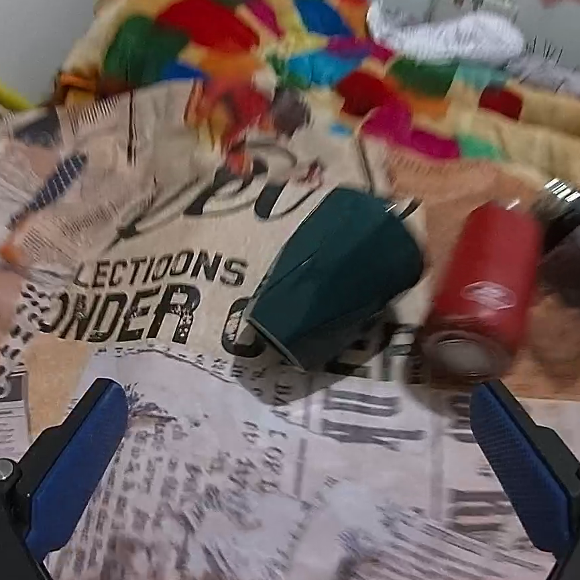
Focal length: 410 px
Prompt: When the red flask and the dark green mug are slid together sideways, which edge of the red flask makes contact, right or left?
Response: Left.

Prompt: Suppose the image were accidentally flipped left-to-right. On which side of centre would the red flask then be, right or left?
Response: Left.

